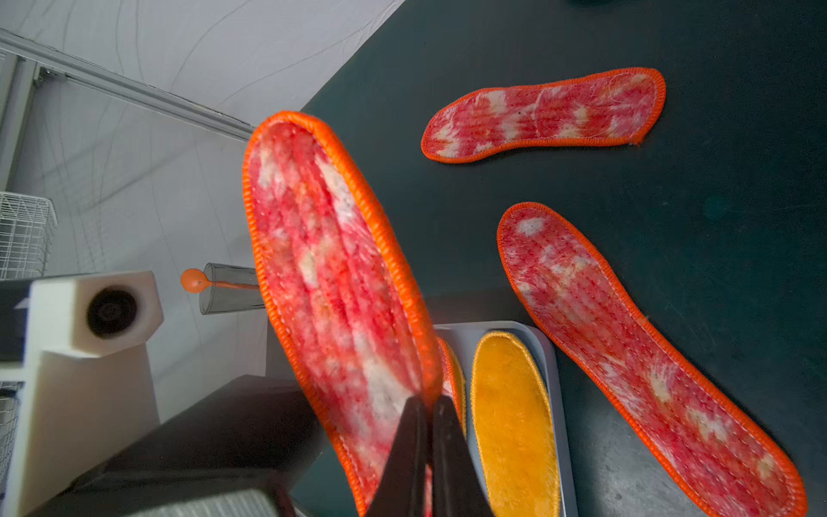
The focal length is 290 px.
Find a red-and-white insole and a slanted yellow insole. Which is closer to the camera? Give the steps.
Red-and-white insole: at (722, 458), depth ≈ 17.1 cm
Slanted yellow insole: at (509, 397), depth ≈ 24.9 cm
Comparison: 17.1 < 24.9
Closer to the camera: red-and-white insole
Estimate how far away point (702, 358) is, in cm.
18.7
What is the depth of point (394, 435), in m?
0.075
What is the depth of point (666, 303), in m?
0.202
